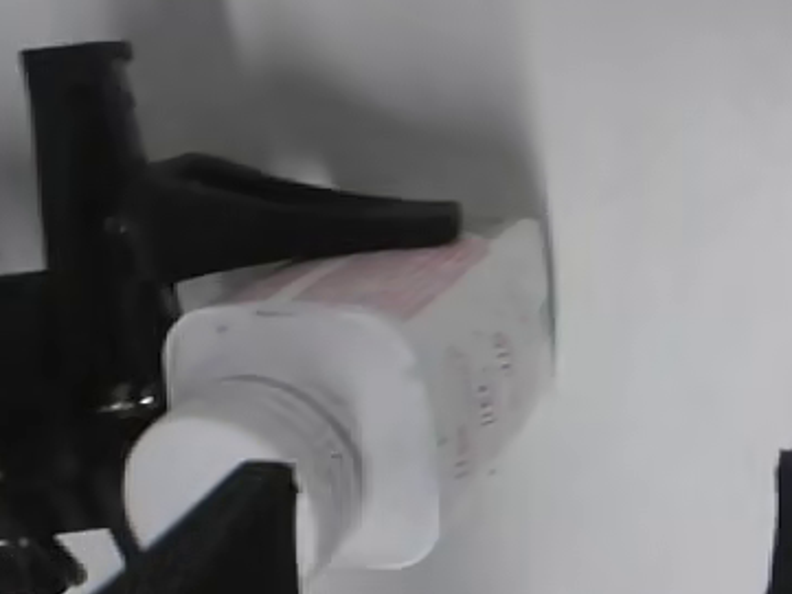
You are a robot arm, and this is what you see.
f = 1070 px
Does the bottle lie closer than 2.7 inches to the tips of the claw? no
